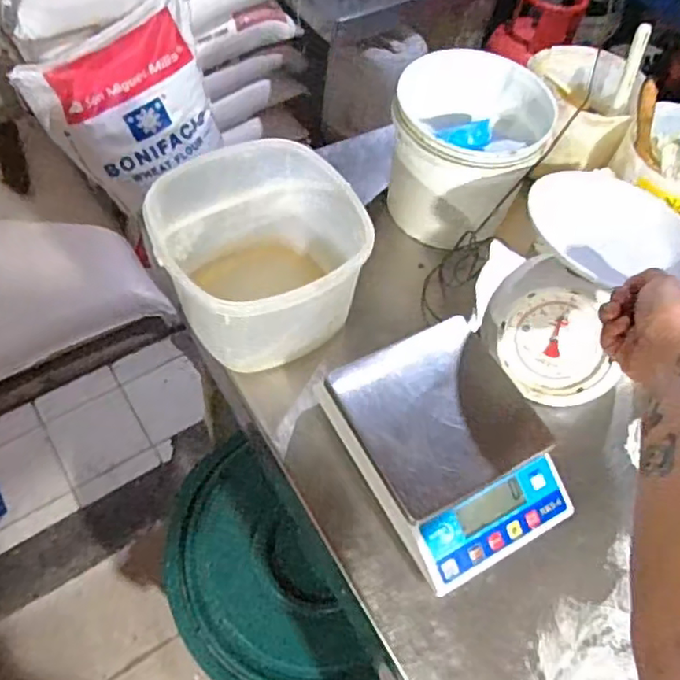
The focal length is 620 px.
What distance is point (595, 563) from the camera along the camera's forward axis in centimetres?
65.0

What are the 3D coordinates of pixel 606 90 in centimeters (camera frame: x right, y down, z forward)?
(38.9, -36.4, 91.3)

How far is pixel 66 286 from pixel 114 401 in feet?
0.954

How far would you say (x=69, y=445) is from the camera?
1436 millimetres

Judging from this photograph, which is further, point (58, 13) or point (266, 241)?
point (58, 13)

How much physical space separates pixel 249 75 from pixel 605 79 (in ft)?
3.600

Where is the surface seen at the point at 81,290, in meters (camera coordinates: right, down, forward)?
(-0.605, -0.115, 1.462)

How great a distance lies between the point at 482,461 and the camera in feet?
2.017

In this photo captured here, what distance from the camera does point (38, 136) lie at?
1643mm

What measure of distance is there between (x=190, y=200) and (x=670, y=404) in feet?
1.715

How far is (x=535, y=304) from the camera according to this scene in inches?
28.14

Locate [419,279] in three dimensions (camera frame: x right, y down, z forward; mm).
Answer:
(108, -82, 854)

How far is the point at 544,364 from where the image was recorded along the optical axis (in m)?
0.726

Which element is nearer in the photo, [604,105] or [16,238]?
[604,105]

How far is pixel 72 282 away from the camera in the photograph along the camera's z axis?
1449 mm

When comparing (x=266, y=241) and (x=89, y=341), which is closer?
(x=266, y=241)

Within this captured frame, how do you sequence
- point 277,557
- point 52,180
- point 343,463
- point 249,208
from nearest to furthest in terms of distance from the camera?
point 343,463 < point 249,208 < point 277,557 < point 52,180

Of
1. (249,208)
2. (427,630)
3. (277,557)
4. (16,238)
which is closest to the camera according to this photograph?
(427,630)

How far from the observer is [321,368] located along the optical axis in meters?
0.755

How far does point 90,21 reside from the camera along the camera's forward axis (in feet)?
4.475

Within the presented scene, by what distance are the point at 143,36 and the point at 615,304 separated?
124.1cm

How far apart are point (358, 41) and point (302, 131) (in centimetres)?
34.5

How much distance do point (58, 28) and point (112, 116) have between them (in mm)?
197
